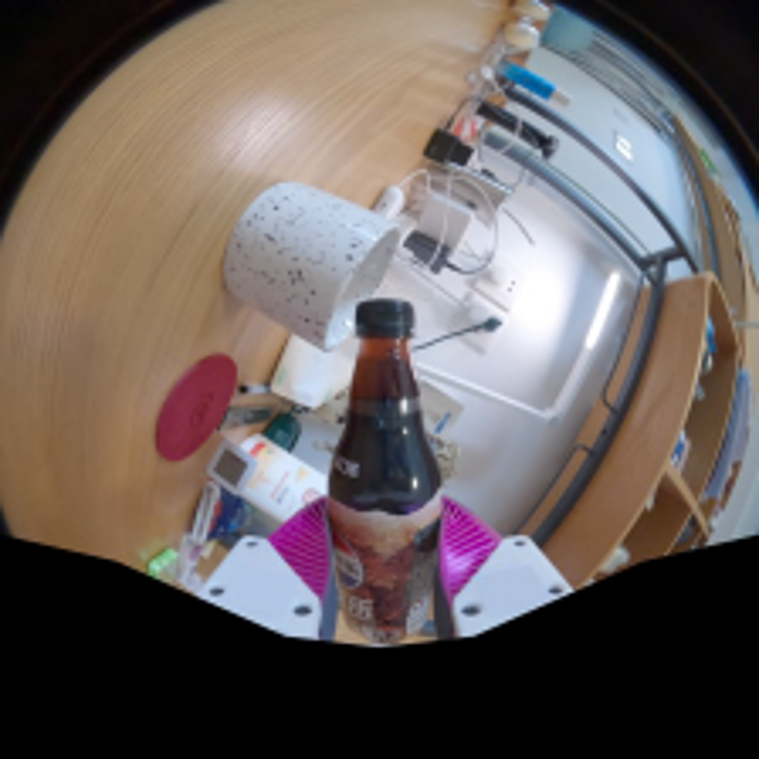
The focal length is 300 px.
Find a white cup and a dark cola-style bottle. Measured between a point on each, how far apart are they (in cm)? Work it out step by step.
White cup: pixel (303, 255), depth ≈ 11.5 cm
Dark cola-style bottle: pixel (384, 506), depth ≈ 9.8 cm
Gap in the image plane ≈ 10.3 cm
Depth gap = 11.5 - 9.8 = 1.7 cm
Total distance = sqrt(gap in the image plane^2 + depth gap^2) = sqrt(10.3^2 + 1.7^2) = 10.4 cm
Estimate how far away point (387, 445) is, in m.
0.102
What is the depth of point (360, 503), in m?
0.100
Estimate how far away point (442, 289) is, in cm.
51.1
